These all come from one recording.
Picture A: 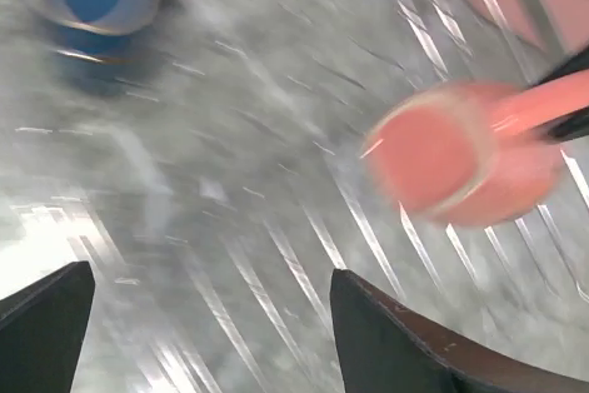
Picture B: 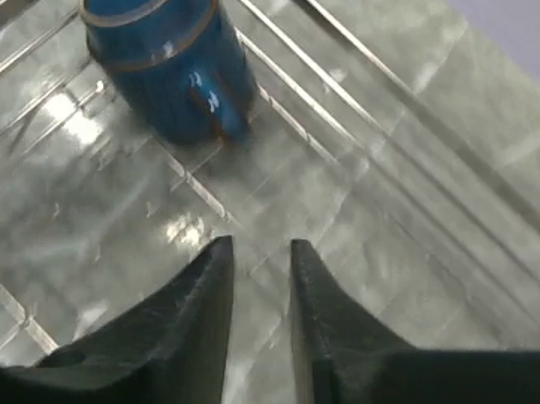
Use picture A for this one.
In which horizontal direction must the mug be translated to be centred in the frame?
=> left
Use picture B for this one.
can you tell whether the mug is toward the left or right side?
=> left
